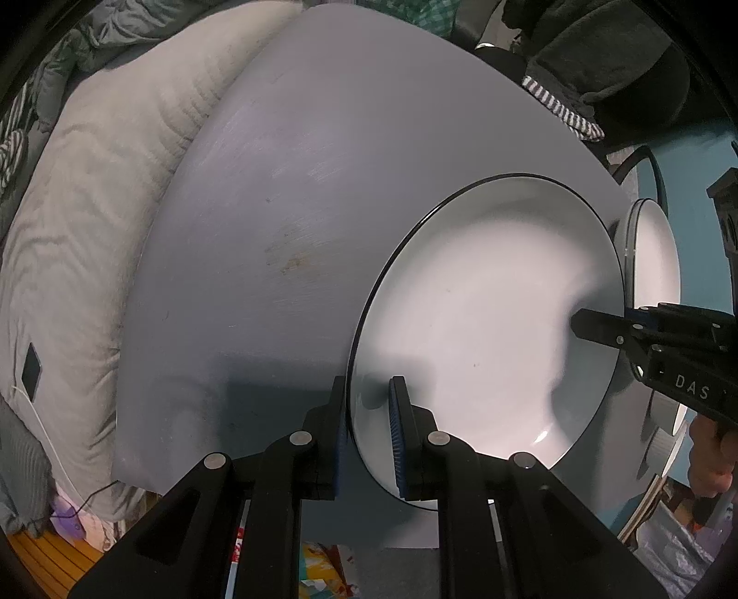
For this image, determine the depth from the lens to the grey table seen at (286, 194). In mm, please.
130 mm
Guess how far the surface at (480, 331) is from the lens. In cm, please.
13.8 cm
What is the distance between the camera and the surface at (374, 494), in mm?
155 mm
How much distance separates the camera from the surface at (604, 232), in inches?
4.4 in
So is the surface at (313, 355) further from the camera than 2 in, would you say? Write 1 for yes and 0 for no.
1
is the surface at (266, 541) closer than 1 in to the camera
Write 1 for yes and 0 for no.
0
